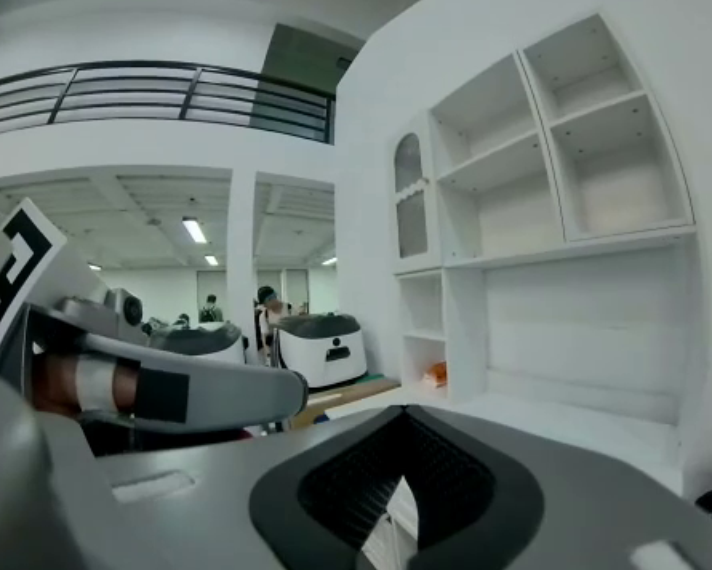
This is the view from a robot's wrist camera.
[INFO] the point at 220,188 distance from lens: 107.6 in
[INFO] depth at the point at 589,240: 14.1 in
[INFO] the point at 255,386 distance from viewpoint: 3.8 in
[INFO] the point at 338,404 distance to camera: 44.3 in
